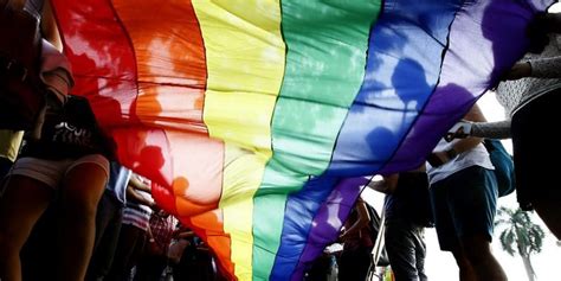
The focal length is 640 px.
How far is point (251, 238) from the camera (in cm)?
312.1
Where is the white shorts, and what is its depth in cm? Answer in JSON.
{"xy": [55, 167], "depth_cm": 281.2}
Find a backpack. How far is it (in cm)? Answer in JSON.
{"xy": [501, 166], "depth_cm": 331.8}
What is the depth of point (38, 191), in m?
2.756
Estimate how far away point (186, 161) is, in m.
2.893
